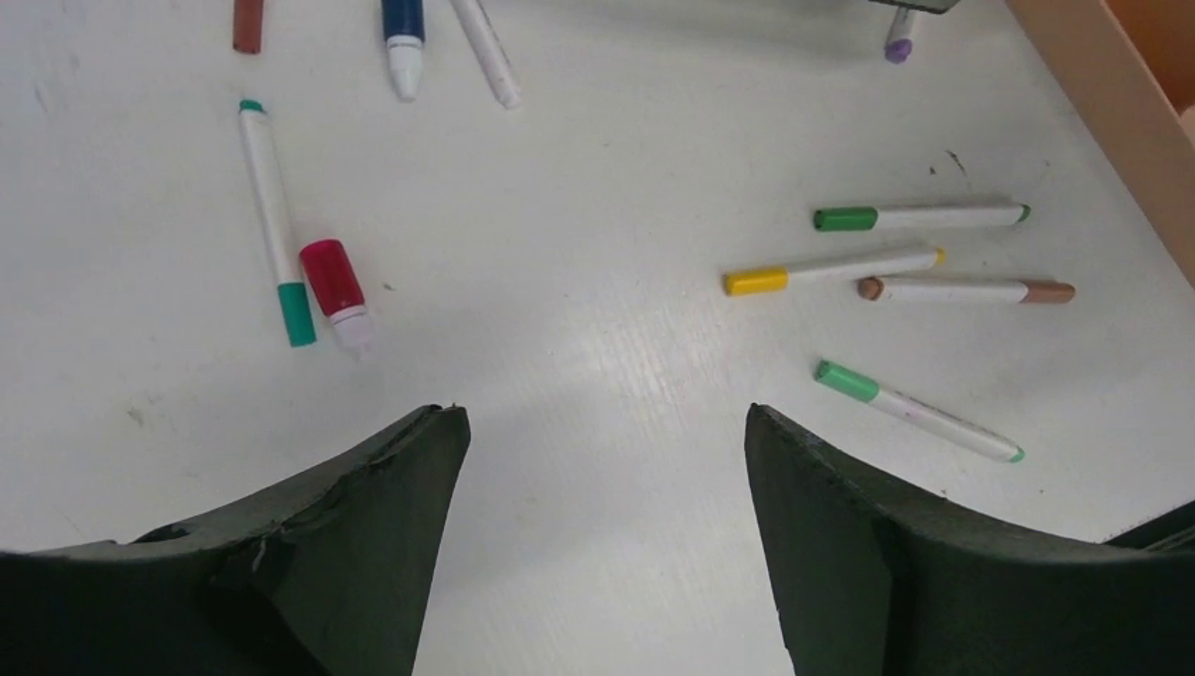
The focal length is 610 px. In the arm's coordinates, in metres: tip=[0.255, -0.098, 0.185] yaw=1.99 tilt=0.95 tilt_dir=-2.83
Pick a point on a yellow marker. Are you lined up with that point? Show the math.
Yellow marker: pixel (902, 259)
Going straight down, the gripper lands at: (555, 399)
Error right in the picture ≈ 0.185 m
Error up in the picture ≈ 0.075 m
Picture right, in the arm's axes = (cos(yaw), sin(yaw)) = (cos(1.99), sin(1.99)) = (-0.407, 0.913)
Picture up, in the arm's axes = (-sin(yaw), cos(yaw)) = (-0.913, -0.407)
Move = error right × picture right + error up × picture up = 0.185 × (-0.407, 0.913) + 0.075 × (-0.913, -0.407) = (-0.144, 0.138) m
Target = tip + move = (0.255, -0.098) + (-0.144, 0.138) = (0.111, 0.040) m
Distance to move = √((-0.144)² + 0.138²) = 0.199 m
Lined up (within 0.02 m)? 0.199 ≥ 0.02, so no
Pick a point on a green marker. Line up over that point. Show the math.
Green marker: pixel (836, 376)
Going straight down, the gripper lands at: (555, 399)
Error right in the picture ≈ 0.148 m
Error up in the picture ≈ 0.013 m
Picture right, in the arm's axes = (cos(yaw), sin(yaw)) = (cos(1.99), sin(1.99)) = (-0.407, 0.913)
Picture up, in the arm's axes = (-sin(yaw), cos(yaw)) = (-0.913, -0.407)
Move = error right × picture right + error up × picture up = 0.148 × (-0.407, 0.913) + 0.013 × (-0.913, -0.407) = (-0.072, 0.130) m
Target = tip + move = (0.255, -0.098) + (-0.072, 0.130) = (0.183, 0.032) m
Distance to move = √((-0.072)² + 0.130²) = 0.149 m
Already lined up (within 0.02 m)? 0.149 ≥ 0.02, so no
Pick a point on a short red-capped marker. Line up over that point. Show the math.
Short red-capped marker: pixel (326, 257)
Going straight down, the gripper lands at: (555, 399)
Error right in the picture ≈ -0.111 m
Error up in the picture ≈ 0.068 m
Picture right, in the arm's axes = (cos(yaw), sin(yaw)) = (cos(1.99), sin(1.99)) = (-0.407, 0.913)
Picture up, in the arm's axes = (-sin(yaw), cos(yaw)) = (-0.913, -0.407)
Move = error right × picture right + error up × picture up = -0.111 × (-0.407, 0.913) + 0.068 × (-0.913, -0.407) = (-0.017, -0.129) m
Target = tip + move = (0.255, -0.098) + (-0.017, -0.129) = (0.238, -0.227) m
Distance to move = √((-0.017)² + (-0.129)²) = 0.130 m
Already lined up (within 0.02 m)? 0.130 ≥ 0.02, so no
